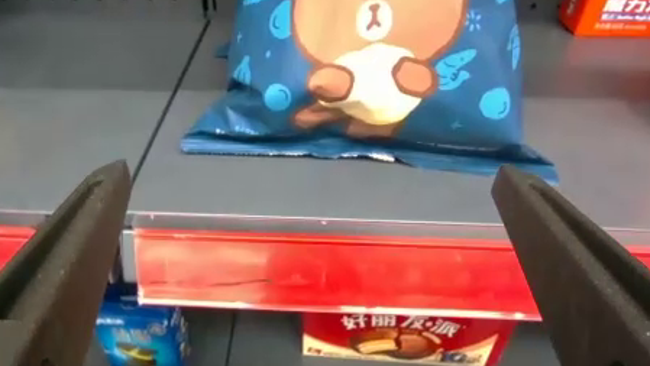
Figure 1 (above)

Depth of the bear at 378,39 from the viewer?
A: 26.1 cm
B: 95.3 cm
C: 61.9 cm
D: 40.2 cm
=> A
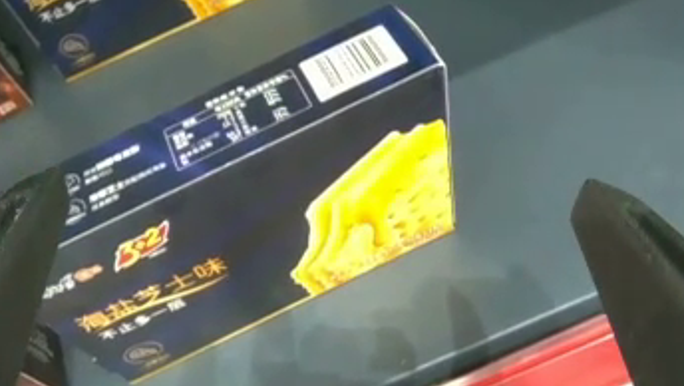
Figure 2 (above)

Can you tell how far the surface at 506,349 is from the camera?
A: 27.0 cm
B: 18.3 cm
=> A
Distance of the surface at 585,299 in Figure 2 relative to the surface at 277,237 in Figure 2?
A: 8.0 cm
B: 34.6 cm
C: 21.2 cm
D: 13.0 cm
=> D
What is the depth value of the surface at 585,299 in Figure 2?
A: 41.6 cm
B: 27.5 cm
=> B
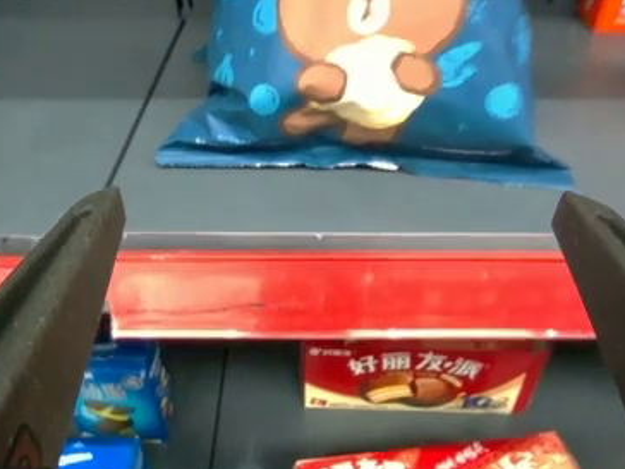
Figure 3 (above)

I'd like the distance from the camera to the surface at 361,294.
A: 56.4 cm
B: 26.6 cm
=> B
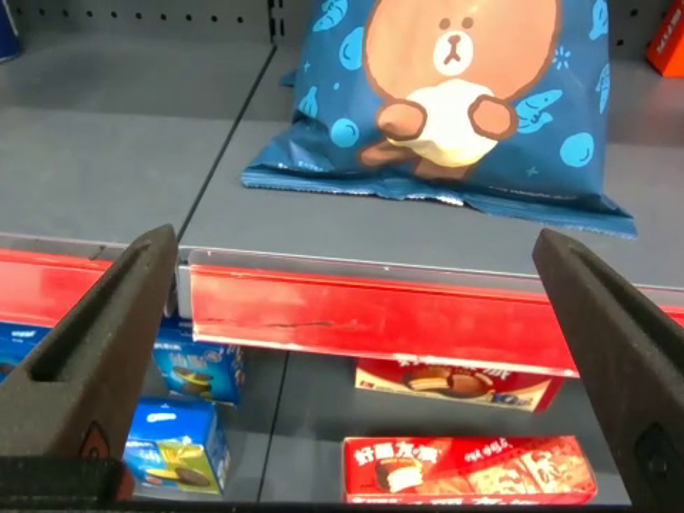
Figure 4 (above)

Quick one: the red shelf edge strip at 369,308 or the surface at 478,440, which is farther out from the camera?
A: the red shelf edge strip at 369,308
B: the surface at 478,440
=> B
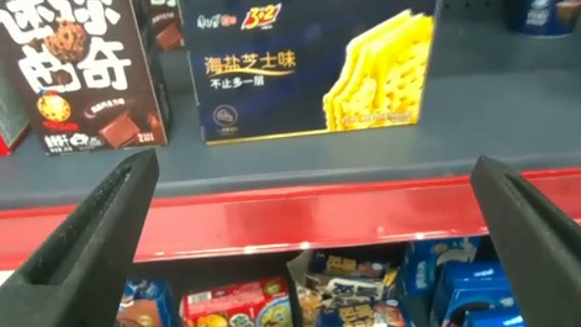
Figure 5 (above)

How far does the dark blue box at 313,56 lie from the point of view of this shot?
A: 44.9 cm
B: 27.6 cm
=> B
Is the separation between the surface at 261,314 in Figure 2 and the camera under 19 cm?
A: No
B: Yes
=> A
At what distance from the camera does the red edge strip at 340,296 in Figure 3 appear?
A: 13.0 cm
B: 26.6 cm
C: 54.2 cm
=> B
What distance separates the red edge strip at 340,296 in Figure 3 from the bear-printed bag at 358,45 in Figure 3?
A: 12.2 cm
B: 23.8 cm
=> A
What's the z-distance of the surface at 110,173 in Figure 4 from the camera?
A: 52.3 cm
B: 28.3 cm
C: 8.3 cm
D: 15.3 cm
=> B
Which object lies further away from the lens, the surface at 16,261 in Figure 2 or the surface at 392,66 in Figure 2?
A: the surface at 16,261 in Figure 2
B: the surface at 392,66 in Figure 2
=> B
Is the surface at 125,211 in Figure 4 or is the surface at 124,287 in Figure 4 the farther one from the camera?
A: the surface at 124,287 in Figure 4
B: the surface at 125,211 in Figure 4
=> B
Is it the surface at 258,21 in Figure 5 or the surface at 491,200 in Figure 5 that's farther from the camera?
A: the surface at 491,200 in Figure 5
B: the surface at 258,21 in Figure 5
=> B
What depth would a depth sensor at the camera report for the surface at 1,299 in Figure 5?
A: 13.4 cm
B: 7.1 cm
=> B
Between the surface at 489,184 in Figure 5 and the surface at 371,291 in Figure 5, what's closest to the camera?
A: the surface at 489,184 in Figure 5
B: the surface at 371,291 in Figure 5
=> A
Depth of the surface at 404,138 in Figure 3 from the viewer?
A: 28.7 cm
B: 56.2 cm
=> A
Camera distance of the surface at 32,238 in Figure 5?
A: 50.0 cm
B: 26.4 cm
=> B
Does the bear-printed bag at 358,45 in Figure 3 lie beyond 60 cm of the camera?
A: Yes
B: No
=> B
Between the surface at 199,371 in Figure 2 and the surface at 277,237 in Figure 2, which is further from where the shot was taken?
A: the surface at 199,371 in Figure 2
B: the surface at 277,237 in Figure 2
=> A
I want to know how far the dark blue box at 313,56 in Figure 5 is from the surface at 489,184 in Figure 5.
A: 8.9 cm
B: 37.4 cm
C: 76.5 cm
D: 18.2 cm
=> D
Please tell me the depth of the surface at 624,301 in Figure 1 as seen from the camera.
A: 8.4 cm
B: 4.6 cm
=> A
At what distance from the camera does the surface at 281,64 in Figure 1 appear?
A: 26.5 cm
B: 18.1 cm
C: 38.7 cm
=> A
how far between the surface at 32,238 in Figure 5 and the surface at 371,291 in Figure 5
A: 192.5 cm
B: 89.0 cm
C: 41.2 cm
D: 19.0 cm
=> C
